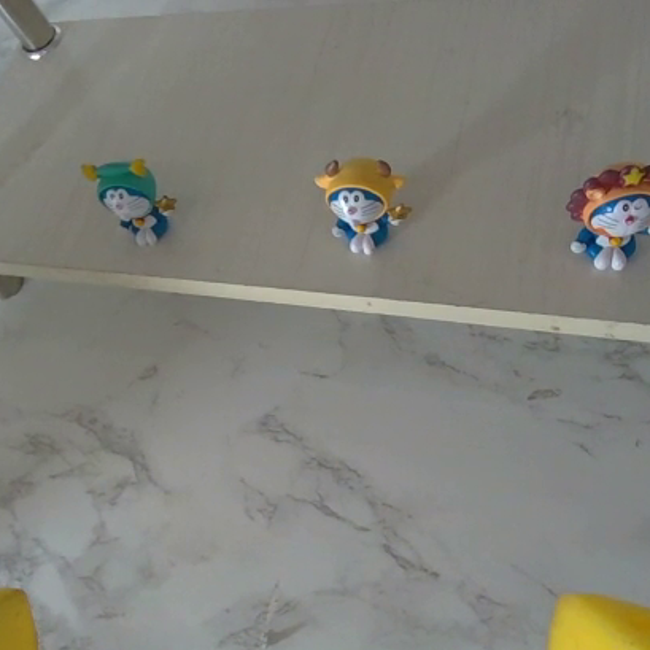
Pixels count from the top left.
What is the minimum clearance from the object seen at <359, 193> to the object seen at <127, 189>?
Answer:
Approx. 8.5 cm.
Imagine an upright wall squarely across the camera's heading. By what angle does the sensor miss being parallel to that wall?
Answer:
Approx. 59°.
